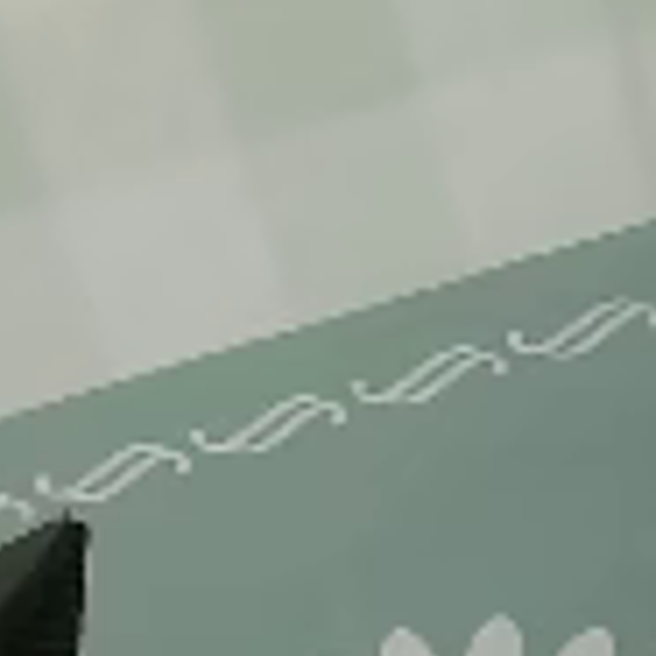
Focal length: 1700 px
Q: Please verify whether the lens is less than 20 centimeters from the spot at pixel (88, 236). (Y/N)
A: N
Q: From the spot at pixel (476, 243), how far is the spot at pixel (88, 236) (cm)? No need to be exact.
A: I get 8 centimeters.
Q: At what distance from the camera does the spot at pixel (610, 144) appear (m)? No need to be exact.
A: 0.34 meters from the camera.
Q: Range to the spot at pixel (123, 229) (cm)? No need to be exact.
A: Approximately 34 centimeters.
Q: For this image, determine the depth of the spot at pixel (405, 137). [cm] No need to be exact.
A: Around 34 centimeters.
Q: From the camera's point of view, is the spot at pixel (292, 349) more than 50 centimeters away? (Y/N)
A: N
